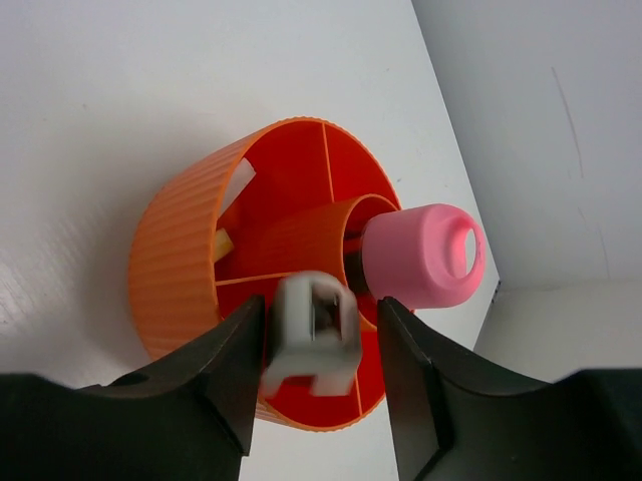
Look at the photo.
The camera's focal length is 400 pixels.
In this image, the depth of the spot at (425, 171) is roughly 0.510 meters.
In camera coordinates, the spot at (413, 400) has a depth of 0.088 meters.
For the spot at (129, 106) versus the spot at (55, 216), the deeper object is the spot at (129, 106).
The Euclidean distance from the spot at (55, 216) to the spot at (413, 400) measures 0.183 meters.
